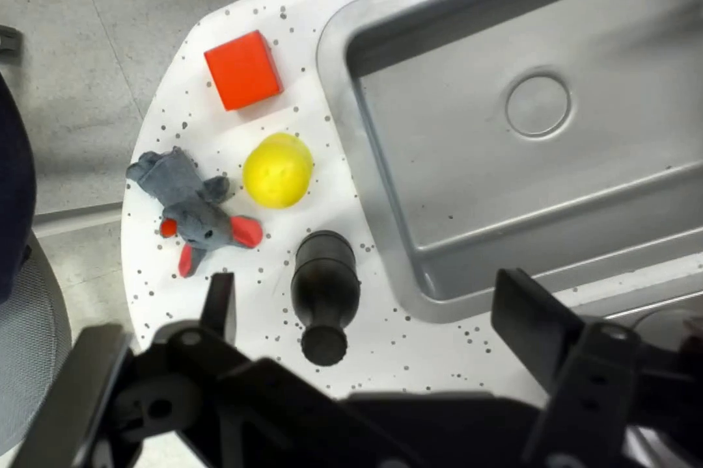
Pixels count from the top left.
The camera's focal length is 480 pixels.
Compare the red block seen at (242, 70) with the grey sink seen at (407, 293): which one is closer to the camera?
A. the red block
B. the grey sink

A

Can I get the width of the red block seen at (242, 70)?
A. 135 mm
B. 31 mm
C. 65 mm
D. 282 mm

B

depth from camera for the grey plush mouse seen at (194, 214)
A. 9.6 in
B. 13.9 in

A

